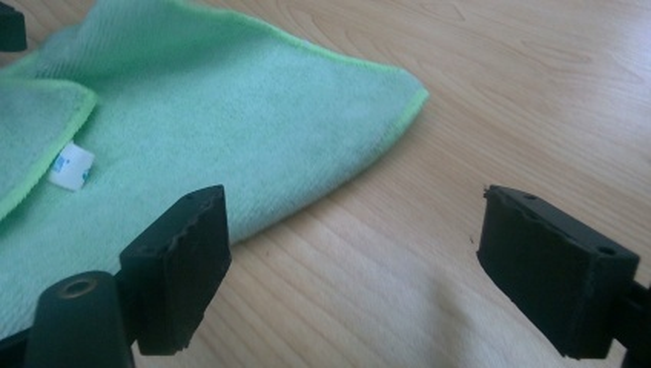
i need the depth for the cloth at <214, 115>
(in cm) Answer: 17.9 centimeters, roughly.
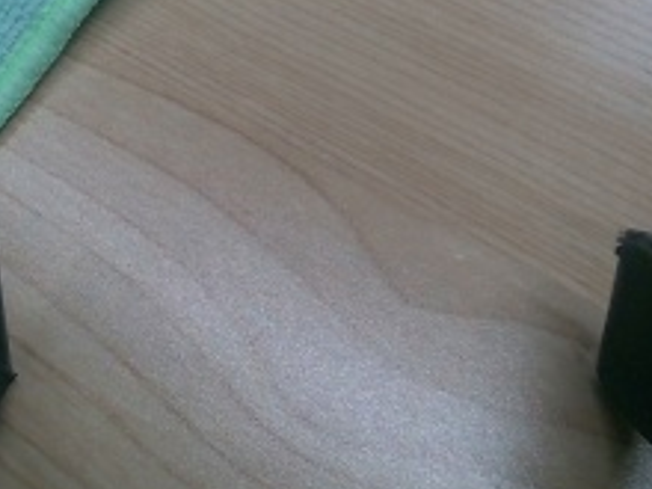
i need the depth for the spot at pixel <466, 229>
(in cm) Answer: 11.1 centimeters, roughly.
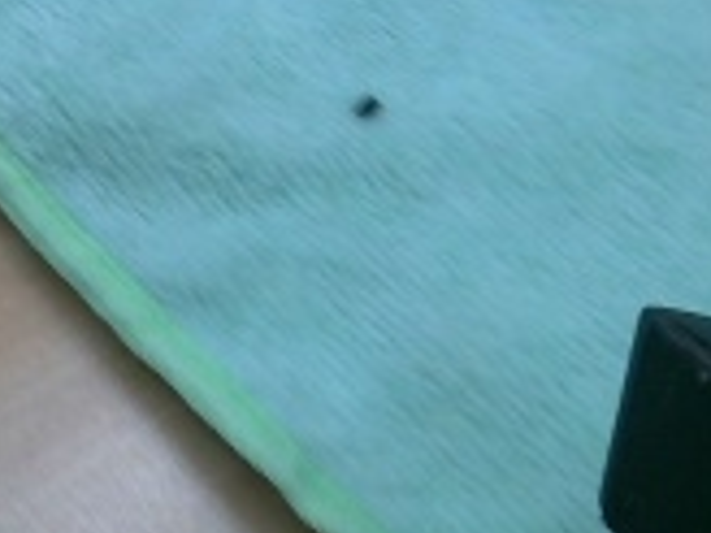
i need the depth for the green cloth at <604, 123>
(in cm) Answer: 17.6 centimeters, roughly.
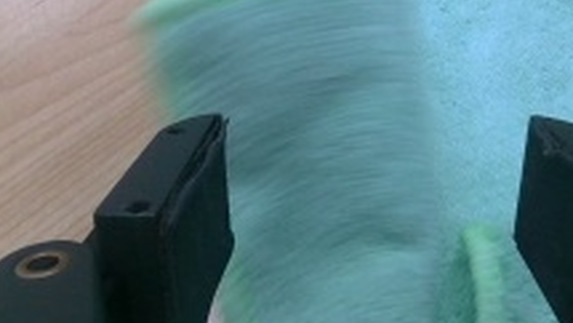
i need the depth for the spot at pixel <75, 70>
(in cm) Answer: 18.6 centimeters, roughly.
